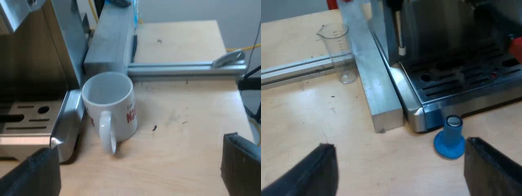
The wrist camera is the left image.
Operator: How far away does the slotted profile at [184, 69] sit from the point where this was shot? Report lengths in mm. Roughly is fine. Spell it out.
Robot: Five hundred twenty millimetres
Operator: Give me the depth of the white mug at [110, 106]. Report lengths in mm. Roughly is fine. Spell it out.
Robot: Three hundred sixty-six millimetres
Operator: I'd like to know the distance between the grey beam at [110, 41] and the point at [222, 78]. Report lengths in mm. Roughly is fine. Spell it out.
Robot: Two hundred forty-eight millimetres
